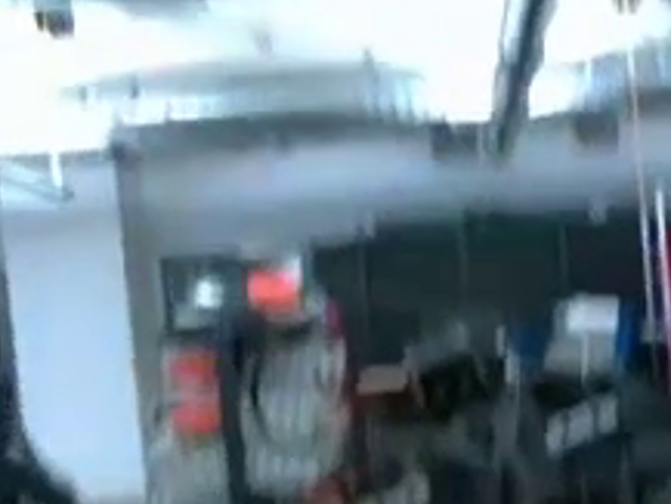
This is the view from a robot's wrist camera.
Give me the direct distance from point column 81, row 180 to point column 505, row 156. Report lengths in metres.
1.75
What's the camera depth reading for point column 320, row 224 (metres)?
4.22
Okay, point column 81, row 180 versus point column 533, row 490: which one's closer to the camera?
point column 533, row 490
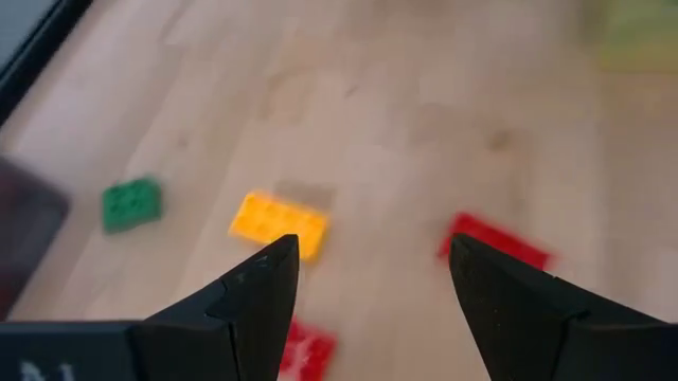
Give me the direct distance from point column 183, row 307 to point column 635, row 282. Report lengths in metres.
0.27
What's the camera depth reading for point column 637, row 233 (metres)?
0.23
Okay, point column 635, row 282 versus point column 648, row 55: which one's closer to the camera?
point column 635, row 282
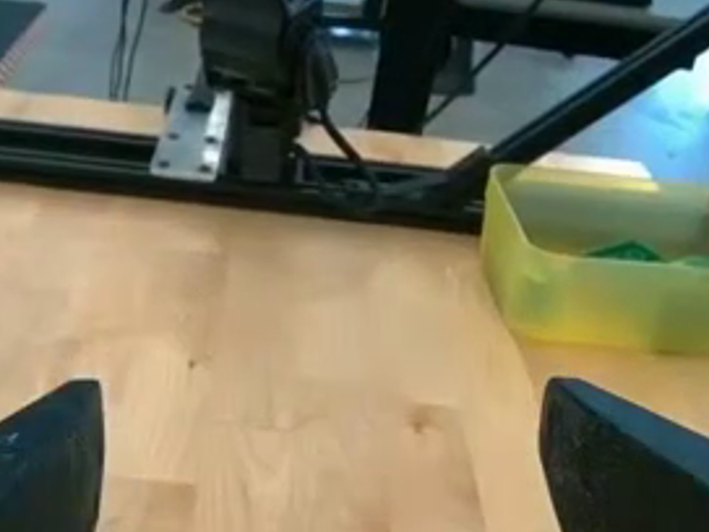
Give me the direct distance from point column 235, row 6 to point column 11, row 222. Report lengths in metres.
0.21
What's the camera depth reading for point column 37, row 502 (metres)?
0.08
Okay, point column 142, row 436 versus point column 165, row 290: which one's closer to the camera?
point column 142, row 436
